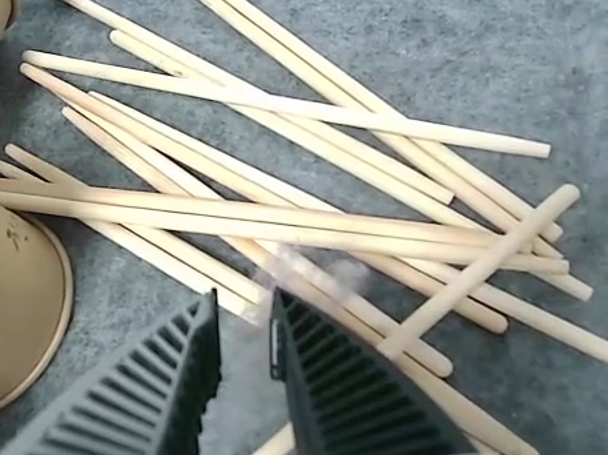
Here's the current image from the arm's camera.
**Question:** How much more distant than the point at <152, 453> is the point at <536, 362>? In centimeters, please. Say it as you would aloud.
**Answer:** Nine centimetres.

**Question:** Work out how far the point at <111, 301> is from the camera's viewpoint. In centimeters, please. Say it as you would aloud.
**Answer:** Nineteen centimetres.

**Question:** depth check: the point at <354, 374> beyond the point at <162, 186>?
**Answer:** Nope.

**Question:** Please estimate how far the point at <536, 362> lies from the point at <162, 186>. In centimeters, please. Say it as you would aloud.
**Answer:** Thirteen centimetres.

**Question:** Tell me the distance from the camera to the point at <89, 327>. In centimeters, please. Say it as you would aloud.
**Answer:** Nineteen centimetres.

